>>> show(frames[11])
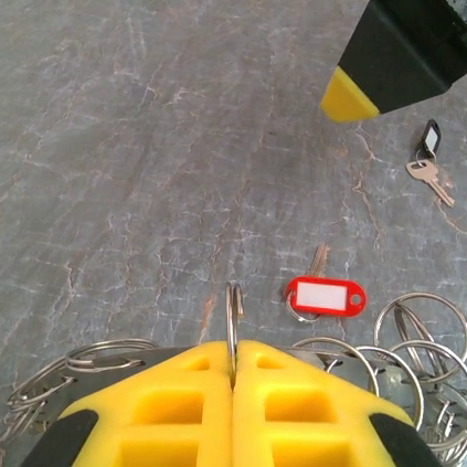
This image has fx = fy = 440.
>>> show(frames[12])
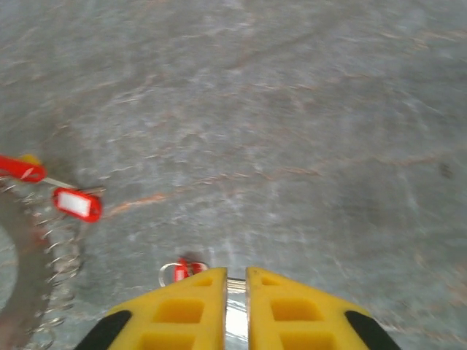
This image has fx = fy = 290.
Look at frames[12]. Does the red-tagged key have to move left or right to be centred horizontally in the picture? Right
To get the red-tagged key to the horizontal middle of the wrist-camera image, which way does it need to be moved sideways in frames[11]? Left
